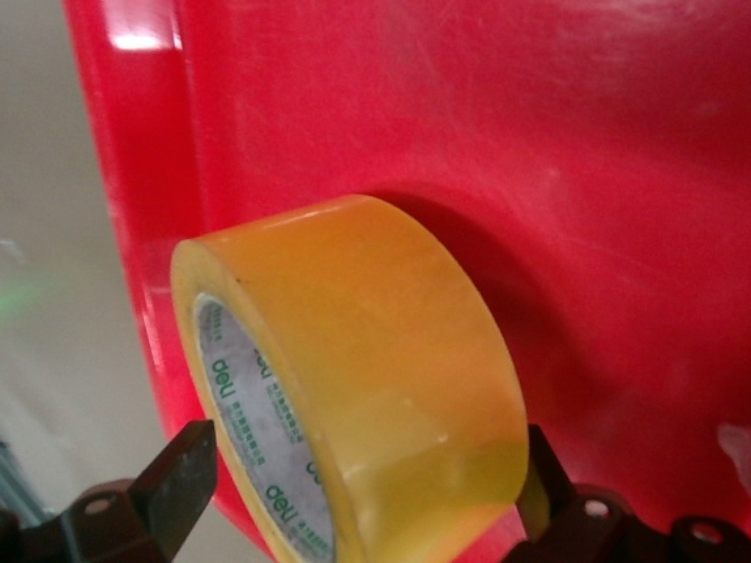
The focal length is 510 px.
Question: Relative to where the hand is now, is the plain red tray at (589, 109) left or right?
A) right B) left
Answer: A

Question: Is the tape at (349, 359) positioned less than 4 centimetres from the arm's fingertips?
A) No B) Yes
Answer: A

